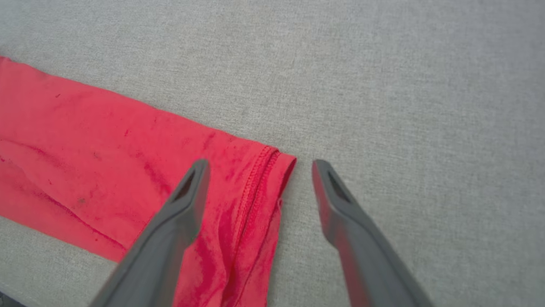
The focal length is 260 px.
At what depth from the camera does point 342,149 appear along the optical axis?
0.205m

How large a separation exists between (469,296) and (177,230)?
18.8 centimetres

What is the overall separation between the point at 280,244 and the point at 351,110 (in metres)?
0.119

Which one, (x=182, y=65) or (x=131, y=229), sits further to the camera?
(x=182, y=65)

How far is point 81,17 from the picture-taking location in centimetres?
31.0

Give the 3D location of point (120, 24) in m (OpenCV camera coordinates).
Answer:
(-0.178, -0.152, 0.291)

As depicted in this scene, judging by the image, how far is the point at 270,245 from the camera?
184mm

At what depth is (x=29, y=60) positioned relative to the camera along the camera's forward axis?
0.292m

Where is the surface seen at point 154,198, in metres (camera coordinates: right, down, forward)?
(-0.093, 0.035, 0.199)

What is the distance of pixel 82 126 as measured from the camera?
0.752ft

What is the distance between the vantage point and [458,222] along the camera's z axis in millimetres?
180

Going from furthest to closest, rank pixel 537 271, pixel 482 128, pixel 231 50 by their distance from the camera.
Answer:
pixel 231 50
pixel 482 128
pixel 537 271

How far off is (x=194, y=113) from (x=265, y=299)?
158 mm

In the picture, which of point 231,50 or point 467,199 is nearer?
point 467,199

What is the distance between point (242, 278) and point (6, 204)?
0.237 meters

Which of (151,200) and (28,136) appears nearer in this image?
(151,200)

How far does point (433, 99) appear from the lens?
0.696 feet

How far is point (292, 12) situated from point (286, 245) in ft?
0.730

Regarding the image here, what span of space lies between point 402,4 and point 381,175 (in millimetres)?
178

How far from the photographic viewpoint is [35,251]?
8.52 inches

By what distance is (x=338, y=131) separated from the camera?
21.0cm

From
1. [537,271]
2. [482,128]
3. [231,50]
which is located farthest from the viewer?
[231,50]

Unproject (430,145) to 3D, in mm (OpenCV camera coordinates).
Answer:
(117, -6, 200)
